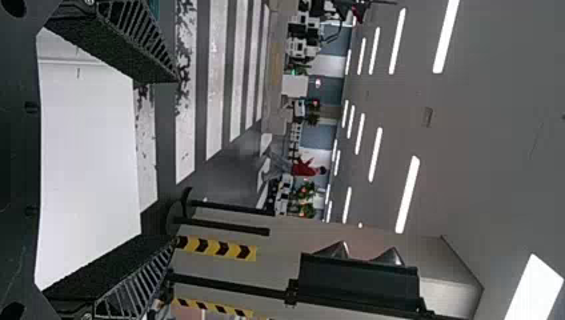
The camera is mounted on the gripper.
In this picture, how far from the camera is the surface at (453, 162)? about 10.1 feet
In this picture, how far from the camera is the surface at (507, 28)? about 8.1 feet
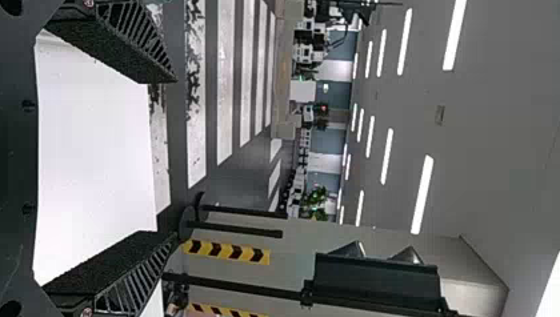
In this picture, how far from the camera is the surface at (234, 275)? about 8.6 feet
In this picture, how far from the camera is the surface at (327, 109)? about 39.1 feet
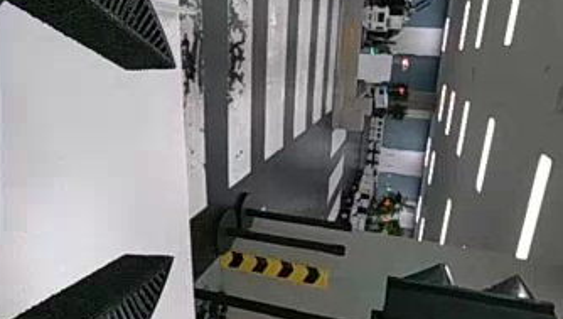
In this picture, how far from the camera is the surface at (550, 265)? about 8.7 feet
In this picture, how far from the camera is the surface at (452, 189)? about 26.7 feet
